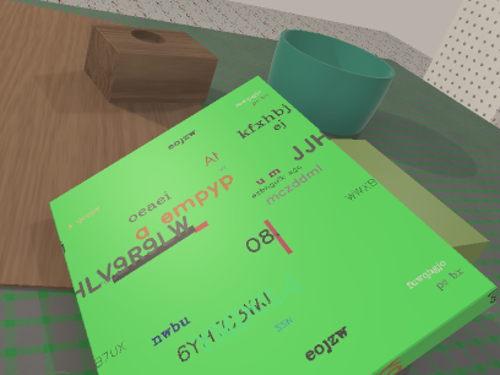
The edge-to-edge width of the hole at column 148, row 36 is 3 centimetres.
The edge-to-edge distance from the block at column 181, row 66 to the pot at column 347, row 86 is 7 centimetres.
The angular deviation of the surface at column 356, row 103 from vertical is 4°.
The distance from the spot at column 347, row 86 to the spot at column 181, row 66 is 15 centimetres.
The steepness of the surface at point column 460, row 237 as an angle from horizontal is 0°.
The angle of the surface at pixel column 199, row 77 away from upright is 0°.
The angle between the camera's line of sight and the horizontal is 31°.
